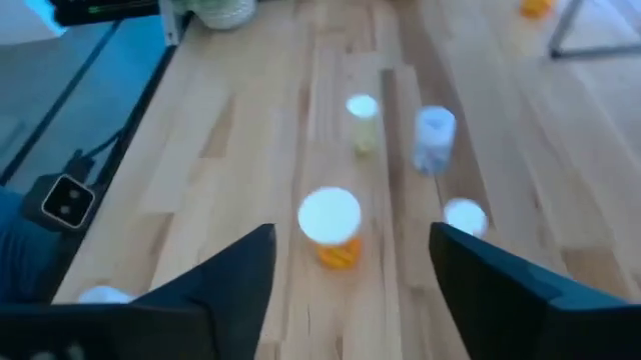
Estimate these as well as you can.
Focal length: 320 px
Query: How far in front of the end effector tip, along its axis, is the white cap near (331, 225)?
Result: 109 mm along the approach axis.
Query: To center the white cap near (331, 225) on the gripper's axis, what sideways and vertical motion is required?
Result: The gripper should go 7 mm left and 54 mm down.
